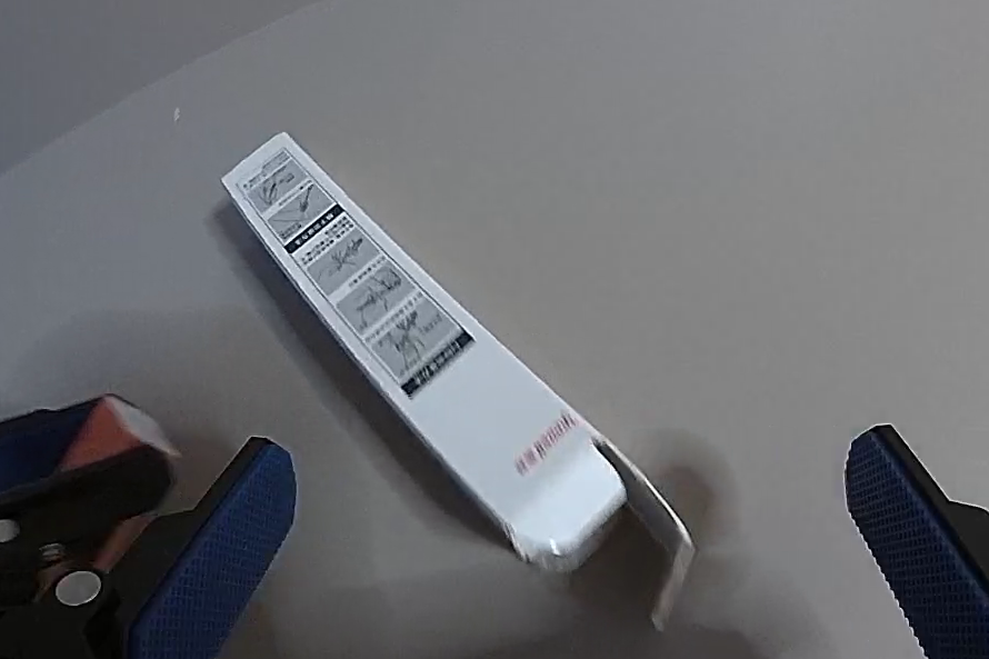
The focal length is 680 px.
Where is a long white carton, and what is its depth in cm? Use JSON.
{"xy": [501, 432], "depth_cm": 13.2}
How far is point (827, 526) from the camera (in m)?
0.13
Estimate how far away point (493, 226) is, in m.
0.20
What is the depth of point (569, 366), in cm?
16.7
